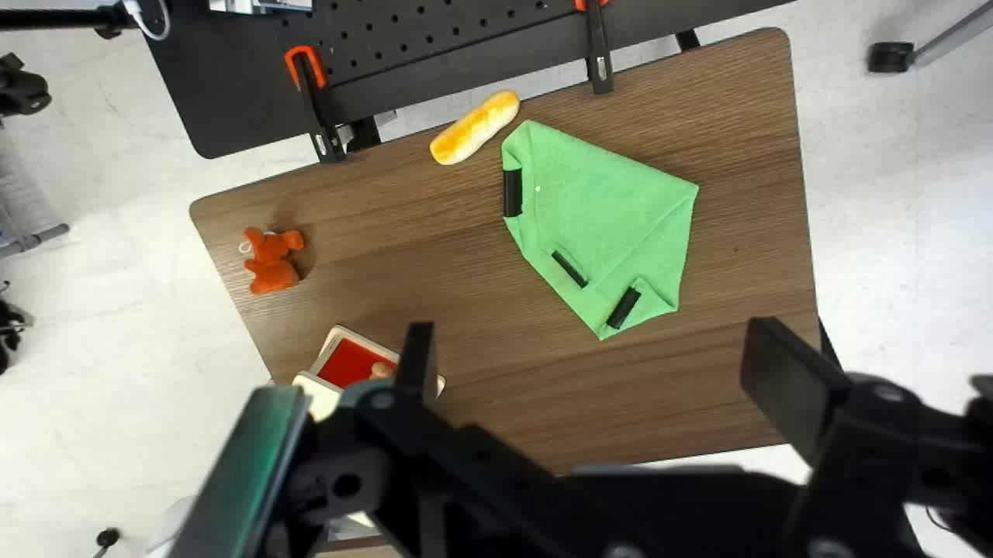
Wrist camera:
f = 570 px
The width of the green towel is 187 mm.
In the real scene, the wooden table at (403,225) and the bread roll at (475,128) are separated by 136 mm, point to point.
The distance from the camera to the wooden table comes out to 620 mm.
